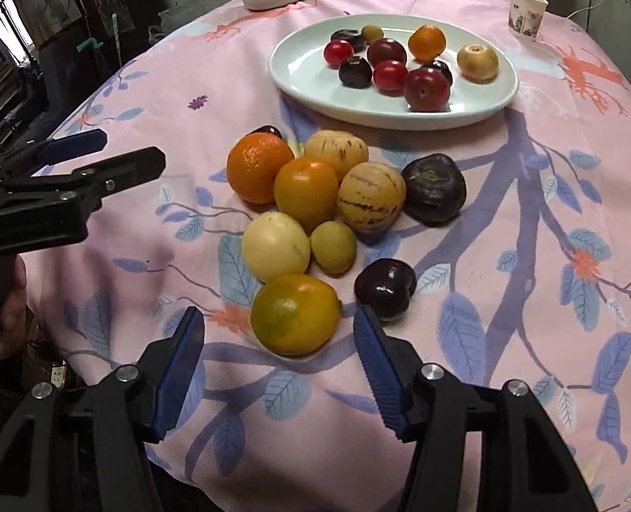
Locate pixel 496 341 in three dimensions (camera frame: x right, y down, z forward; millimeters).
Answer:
(98, 47, 142)

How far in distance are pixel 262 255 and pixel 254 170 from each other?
5.9cm

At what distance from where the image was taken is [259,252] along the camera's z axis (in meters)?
0.16

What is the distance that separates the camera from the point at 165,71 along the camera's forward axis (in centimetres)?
37.0

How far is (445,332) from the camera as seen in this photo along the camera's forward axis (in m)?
0.15

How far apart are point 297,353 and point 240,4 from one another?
2.498ft

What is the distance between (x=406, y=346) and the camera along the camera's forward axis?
94mm

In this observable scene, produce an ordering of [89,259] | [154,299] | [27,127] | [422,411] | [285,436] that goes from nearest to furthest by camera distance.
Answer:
[422,411], [285,436], [154,299], [89,259], [27,127]

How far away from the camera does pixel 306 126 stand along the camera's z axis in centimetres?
24.5

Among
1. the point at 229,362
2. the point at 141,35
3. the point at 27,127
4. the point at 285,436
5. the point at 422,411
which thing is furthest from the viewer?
the point at 27,127

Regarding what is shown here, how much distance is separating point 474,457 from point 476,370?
0.05m

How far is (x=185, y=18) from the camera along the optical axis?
2.818 feet

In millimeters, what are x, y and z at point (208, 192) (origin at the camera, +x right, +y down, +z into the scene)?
(-81, -48, 220)

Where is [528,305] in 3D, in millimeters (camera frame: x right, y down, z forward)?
(124, 31, 146)

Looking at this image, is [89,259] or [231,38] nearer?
[89,259]

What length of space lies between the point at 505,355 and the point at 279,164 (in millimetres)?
173

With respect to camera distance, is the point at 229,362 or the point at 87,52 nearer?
the point at 229,362

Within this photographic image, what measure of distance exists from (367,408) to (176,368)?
0.273 feet

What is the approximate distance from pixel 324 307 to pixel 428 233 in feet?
0.28

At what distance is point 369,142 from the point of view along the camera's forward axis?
0.23m

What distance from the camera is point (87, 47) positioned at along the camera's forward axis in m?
1.14

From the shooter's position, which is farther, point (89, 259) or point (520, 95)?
point (520, 95)

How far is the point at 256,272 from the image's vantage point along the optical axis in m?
0.16
